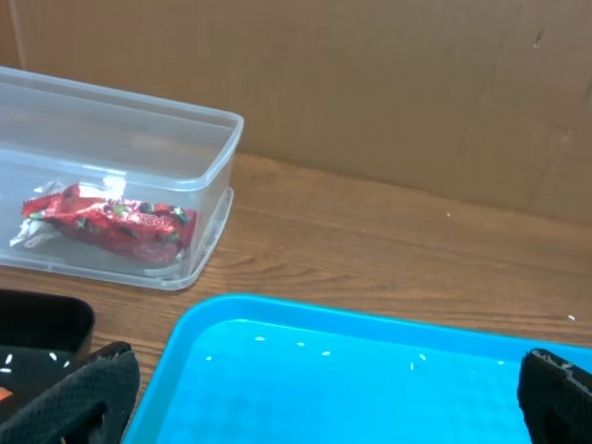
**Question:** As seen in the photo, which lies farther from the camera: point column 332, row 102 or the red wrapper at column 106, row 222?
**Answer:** point column 332, row 102

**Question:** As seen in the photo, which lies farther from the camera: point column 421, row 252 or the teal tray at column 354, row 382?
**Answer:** point column 421, row 252

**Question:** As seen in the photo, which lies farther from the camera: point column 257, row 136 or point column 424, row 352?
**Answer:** point column 257, row 136

